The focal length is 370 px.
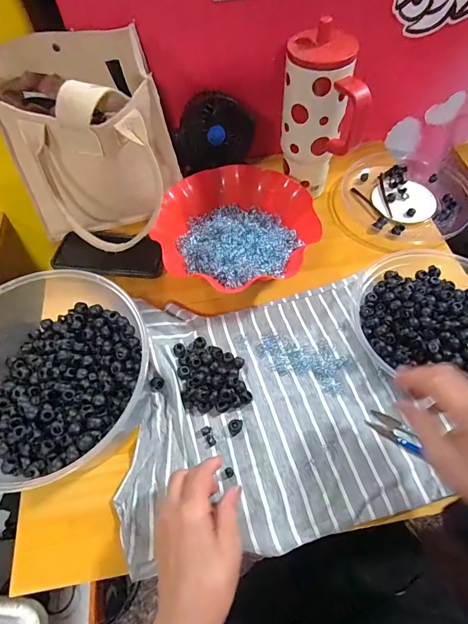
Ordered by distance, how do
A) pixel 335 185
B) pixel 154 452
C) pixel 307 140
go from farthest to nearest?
pixel 335 185, pixel 307 140, pixel 154 452

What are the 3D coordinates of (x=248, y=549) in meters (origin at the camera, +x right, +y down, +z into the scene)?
(0.014, 0.232, 0.365)

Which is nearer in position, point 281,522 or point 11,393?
point 281,522

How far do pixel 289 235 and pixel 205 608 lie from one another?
0.422m

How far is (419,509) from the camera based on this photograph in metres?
0.371

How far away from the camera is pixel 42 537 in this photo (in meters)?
0.376

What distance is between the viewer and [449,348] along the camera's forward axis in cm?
43.3

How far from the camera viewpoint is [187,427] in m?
0.423

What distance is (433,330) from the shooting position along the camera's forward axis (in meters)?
0.442

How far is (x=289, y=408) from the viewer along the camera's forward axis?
1.433 feet

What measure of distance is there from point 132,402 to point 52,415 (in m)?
0.110

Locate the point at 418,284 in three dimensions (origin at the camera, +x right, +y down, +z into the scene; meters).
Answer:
(0.239, -0.036, 0.486)

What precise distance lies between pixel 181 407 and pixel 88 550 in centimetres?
16.3

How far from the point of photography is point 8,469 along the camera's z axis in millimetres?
366

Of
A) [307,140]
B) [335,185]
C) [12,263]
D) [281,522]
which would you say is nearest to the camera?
[281,522]

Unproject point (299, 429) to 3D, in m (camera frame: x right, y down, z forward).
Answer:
(0.075, 0.133, 0.423)

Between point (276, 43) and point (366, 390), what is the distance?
498 mm

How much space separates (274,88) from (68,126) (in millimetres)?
334

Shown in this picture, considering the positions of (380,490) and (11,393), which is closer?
(380,490)

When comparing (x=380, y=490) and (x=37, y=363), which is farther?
(x=37, y=363)

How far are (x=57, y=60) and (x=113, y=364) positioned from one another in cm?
41.5

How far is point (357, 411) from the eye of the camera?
0.430m

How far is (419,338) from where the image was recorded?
0.434 m
